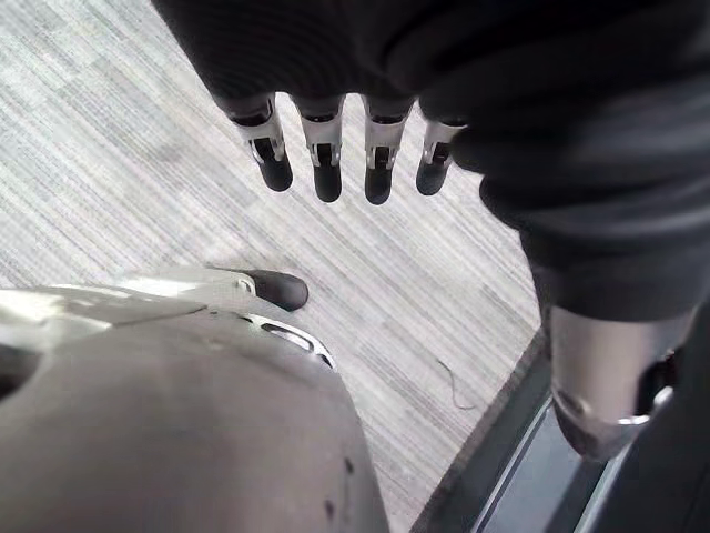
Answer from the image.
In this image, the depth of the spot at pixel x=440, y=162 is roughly 6.1 inches.
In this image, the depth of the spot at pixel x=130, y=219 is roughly 20.5 inches.
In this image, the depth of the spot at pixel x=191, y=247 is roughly 21.1 inches.
